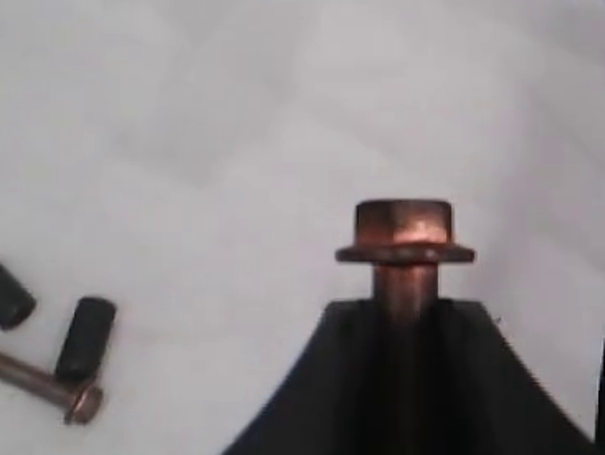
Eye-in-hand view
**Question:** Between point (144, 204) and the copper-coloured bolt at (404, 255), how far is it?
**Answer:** 34.6 centimetres or so.

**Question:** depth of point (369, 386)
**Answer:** About 10.1 centimetres from the camera.

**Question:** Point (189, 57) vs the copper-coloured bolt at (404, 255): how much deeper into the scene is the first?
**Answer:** Something like 39.1 centimetres.

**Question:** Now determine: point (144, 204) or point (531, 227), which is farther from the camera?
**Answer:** The farther one is point (531, 227).

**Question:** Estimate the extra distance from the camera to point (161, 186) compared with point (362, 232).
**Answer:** Depth difference is 33.5 centimetres.

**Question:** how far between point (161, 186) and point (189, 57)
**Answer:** Just about 9.5 centimetres.

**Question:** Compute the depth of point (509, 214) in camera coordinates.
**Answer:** I'd say 51.6 centimetres.

